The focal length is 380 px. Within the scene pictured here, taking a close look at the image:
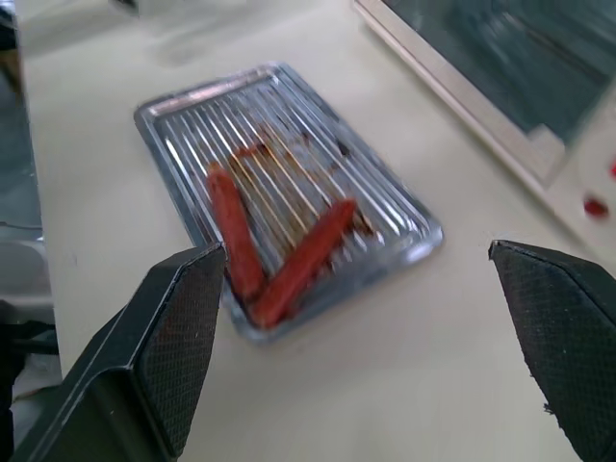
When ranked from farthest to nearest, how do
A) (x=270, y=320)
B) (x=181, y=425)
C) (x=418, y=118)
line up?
(x=418, y=118) → (x=270, y=320) → (x=181, y=425)

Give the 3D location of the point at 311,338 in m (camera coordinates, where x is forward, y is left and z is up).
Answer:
(0.210, -0.005, -0.060)

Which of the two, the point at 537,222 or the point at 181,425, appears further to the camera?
the point at 537,222

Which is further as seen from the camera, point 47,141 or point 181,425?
point 47,141

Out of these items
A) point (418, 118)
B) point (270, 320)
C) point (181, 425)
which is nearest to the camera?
point (181, 425)

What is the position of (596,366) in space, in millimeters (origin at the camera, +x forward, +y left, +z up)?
(64, -50, -23)

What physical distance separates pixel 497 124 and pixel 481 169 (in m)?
0.043

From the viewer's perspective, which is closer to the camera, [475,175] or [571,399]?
[571,399]

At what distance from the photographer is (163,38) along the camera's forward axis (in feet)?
1.310

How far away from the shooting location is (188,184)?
0.917 ft

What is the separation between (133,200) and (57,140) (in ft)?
0.358

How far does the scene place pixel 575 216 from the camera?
19.2 centimetres

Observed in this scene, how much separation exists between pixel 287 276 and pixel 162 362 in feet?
0.547

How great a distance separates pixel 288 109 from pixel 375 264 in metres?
0.163

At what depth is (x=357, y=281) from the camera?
23.0cm

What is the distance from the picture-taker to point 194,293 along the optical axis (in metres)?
0.079

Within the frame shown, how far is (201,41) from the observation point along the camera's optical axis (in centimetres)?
39.1

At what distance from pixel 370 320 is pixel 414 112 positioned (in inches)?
7.23

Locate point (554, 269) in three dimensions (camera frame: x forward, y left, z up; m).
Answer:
(0.076, -0.051, -0.008)

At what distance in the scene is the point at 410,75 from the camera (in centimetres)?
33.5

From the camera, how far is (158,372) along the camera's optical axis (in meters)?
0.062

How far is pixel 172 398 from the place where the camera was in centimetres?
6.6

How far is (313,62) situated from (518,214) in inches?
9.01
